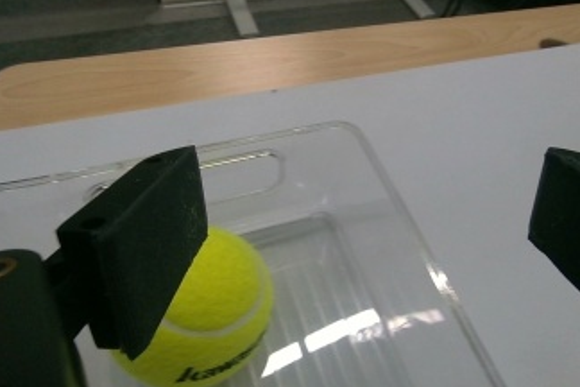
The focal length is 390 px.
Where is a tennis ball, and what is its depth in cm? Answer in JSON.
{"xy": [215, 321], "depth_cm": 13.4}
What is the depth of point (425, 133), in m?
0.302
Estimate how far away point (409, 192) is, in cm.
26.4
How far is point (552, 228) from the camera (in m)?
0.089
